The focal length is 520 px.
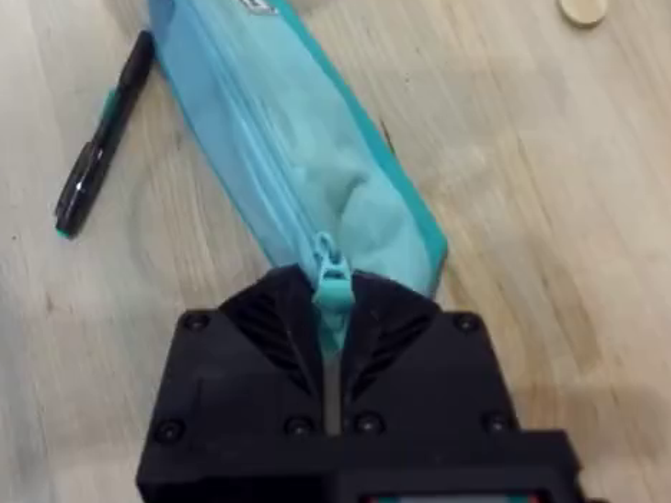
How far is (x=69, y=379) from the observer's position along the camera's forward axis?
28.5cm

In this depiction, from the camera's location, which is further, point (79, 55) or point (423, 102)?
point (79, 55)

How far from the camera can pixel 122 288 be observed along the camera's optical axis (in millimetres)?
291

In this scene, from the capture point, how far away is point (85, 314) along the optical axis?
29.1 cm

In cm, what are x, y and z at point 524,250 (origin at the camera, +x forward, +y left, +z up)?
(27.6, -9.9, 0.1)

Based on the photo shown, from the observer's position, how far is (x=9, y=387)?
0.942ft

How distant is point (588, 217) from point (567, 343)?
0.220ft

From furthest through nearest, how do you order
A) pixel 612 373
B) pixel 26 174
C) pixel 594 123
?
pixel 26 174, pixel 594 123, pixel 612 373

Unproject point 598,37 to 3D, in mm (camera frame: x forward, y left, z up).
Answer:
(292, -146, 119)

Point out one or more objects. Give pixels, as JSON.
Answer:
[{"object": "bag", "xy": [278, 136]}]

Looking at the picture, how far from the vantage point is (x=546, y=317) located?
0.270m

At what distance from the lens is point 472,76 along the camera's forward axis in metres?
0.295

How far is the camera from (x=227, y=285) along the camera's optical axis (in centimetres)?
28.7

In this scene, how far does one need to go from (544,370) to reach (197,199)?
206 mm

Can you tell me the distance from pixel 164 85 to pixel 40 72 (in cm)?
8.0

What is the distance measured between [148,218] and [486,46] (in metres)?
0.216

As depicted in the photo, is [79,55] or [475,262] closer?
[475,262]

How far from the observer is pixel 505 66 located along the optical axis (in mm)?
294
